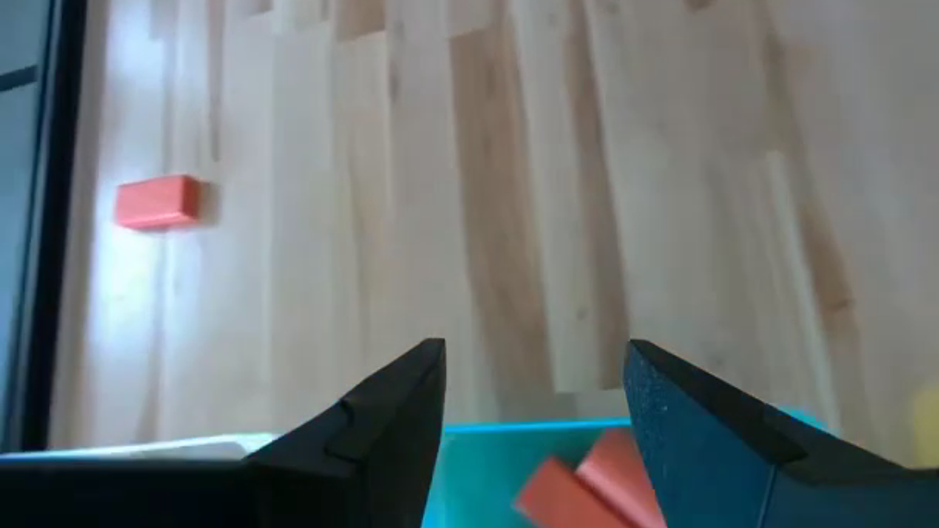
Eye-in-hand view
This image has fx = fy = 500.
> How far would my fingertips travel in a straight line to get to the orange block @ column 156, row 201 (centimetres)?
35.2
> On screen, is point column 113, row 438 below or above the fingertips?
below
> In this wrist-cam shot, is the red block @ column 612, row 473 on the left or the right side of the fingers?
right
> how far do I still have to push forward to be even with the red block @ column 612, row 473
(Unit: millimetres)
88
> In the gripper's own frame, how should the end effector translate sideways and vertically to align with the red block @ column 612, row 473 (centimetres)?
4.2 right / 10.7 down
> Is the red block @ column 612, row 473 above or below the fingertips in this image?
below
